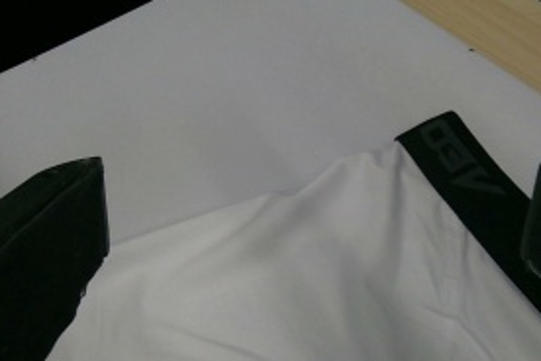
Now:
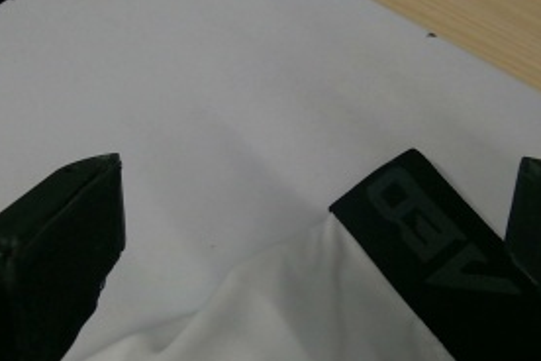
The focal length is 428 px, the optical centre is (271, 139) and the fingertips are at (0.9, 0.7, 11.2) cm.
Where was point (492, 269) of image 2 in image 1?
[492, 181]
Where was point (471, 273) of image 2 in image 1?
[479, 181]
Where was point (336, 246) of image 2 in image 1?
[398, 158]
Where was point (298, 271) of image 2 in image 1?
[375, 168]
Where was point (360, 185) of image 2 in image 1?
[418, 127]
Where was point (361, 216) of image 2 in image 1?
[416, 144]
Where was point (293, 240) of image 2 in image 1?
[371, 152]
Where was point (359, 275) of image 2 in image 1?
[411, 175]
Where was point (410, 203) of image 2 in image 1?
[446, 140]
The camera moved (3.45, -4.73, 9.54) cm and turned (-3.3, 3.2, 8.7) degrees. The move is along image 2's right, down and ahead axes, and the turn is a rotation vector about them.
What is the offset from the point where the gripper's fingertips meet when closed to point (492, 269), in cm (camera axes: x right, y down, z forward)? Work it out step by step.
Same point in image 1: (492, 181)
Lens distortion: small
Corrected for the turn = (492, 181) rotated by (3.3, -3.2, -8.7) degrees = (464, 124)
Disparity in y = 124 - 269 = -145 px
Pixels from centre = 124 - 139 = -15 px
Depth = (focal length * move down - pixels from centre * move ahead) / disparity = (428 * (-4.73) - (-15) * 9.54) / (-145) = (-2024.44 - (-143.1)) / (-145) = -1881.34 / (-145) = 13.0 cm
Right of the camera = (x - centre x) * depth / focal length = (492 - 271) * 13.0 / 428 = 6.7 cm
Down from the camera = (y - centre y) * depth / focal length = (269 - 139) * 13.0 / 428 = 3.9 cm
Offset = (right, down, depth) - fingertips = (6.7, 3.9, 13.0) - (0.9, 0.7, 11.2) = (5.8, 3.2, 1.8) cm
Is that point where the fingertips would close? no
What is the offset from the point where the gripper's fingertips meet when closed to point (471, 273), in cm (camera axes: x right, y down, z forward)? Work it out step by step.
Same point in image 1: (479, 181)
Lens distortion: small
Corrected for the turn = (479, 181) rotated by (3.3, -3.2, -8.7) degrees = (452, 126)
Disparity in y = 126 - 273 = -147 px
Pixels from centre = 126 - 139 = -13 px
Depth = (focal length * move down - pixels from centre * move ahead) / disparity = (428 * (-4.73) - (-13) * 9.54) / (-147) = (-2024.44 - (-124.02)) / (-147) = -1900.42 / (-147) = 12.9 cm
Right of the camera = (x - centre x) * depth / focal length = (471 - 271) * 12.9 / 428 = 6.0 cm
Down from the camera = (y - centre y) * depth / focal length = (273 - 139) * 12.9 / 428 = 4.0 cm
Offset = (right, down, depth) - fingertips = (6.0, 4.0, 12.9) - (0.9, 0.7, 11.2) = (5.1, 3.3, 1.7) cm
Is that point where the fingertips would close? no
